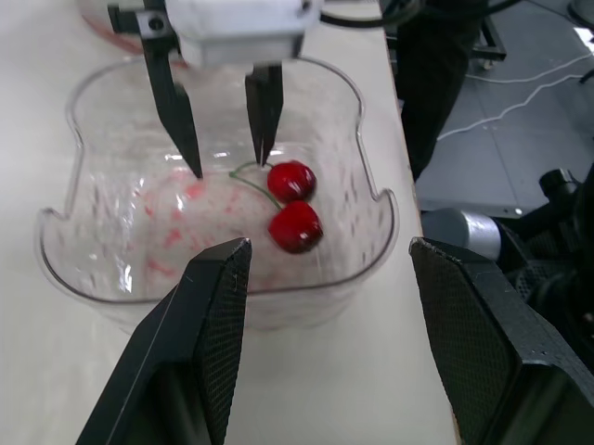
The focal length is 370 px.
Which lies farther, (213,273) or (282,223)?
(282,223)

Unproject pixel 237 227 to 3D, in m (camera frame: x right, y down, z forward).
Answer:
(-0.039, 0.003, 0.235)

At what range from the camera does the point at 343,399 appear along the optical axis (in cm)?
18.3

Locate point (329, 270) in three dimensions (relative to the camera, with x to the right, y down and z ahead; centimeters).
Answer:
(1.9, 2.8, 22.3)

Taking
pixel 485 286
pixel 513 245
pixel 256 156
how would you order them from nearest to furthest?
pixel 485 286 < pixel 256 156 < pixel 513 245

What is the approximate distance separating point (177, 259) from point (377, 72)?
9.65 inches

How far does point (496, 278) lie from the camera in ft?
0.229

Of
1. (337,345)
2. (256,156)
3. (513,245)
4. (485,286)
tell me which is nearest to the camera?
(485,286)

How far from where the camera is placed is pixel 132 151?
25.6 centimetres

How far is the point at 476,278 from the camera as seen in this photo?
7.0 cm

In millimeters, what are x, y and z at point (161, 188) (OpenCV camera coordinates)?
(-91, -23, 245)

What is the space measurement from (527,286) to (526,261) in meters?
0.042

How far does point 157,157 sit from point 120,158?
0.080 feet

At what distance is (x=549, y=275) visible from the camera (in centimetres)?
32.2

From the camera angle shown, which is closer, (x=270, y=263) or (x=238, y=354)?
(x=238, y=354)

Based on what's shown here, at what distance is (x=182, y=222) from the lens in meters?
0.233

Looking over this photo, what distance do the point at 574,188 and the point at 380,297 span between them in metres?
0.499

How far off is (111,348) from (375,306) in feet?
0.473

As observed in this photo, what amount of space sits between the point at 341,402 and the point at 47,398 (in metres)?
0.141

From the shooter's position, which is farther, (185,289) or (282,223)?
(282,223)

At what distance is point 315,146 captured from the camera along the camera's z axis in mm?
276

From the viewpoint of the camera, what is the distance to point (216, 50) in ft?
0.376

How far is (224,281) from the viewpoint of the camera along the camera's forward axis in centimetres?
7.4
